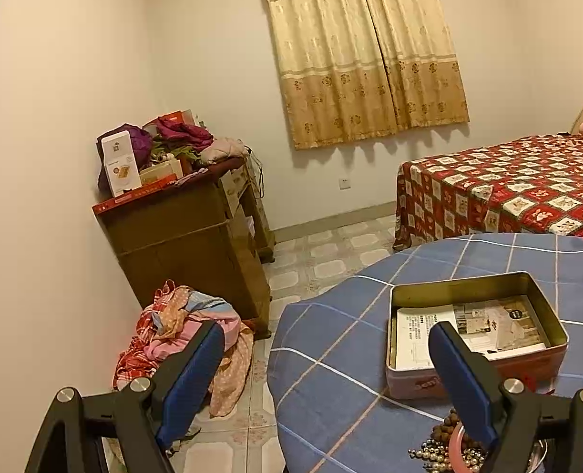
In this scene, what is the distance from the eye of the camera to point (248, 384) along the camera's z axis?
107.4cm

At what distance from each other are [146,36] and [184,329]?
2.185 metres

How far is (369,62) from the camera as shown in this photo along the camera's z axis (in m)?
1.890

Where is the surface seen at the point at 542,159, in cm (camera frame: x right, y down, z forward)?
(108.7, -35.6, 90.5)

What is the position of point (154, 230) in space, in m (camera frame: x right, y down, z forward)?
(-0.581, -0.028, 1.148)

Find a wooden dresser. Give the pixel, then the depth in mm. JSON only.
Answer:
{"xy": [189, 245], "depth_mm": 1174}

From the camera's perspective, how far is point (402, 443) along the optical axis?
0.662 ft

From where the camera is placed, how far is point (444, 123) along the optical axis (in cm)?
203.4

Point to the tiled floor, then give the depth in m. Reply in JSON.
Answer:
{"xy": [322, 259], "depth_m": 1.947}

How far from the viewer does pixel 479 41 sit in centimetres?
179.0

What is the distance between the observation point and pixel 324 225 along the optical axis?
240.2cm

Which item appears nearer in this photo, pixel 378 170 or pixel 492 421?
pixel 492 421

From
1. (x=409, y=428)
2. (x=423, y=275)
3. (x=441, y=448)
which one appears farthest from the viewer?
(x=423, y=275)

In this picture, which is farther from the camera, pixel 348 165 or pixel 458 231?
pixel 348 165

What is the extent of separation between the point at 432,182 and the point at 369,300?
2.806 feet

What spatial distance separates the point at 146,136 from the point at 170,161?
25.3 centimetres

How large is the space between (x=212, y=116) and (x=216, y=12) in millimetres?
910

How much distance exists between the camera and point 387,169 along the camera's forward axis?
2.260 metres

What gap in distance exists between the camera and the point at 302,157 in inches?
87.51
